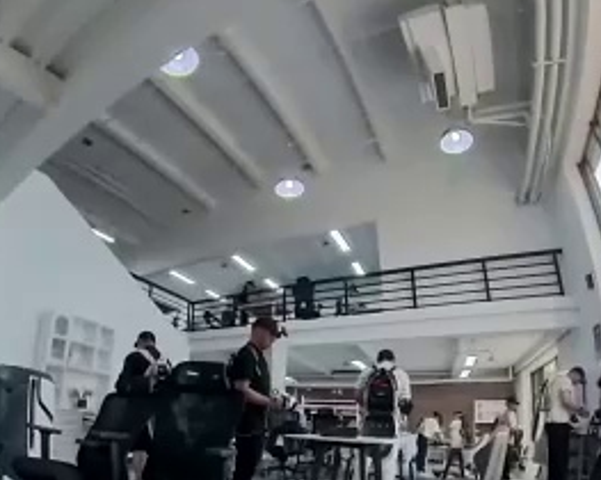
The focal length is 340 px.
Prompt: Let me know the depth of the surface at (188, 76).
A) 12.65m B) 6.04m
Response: B) 6.04m

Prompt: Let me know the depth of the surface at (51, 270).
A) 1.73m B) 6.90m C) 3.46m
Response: C) 3.46m

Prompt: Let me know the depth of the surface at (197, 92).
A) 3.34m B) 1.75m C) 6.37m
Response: C) 6.37m

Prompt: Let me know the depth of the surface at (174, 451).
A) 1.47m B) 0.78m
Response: A) 1.47m

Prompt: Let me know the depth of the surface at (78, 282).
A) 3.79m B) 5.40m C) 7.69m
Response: A) 3.79m

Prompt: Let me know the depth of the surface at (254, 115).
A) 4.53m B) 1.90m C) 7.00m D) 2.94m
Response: C) 7.00m

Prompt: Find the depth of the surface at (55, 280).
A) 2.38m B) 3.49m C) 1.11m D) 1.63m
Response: B) 3.49m

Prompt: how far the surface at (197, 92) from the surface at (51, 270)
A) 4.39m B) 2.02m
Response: A) 4.39m

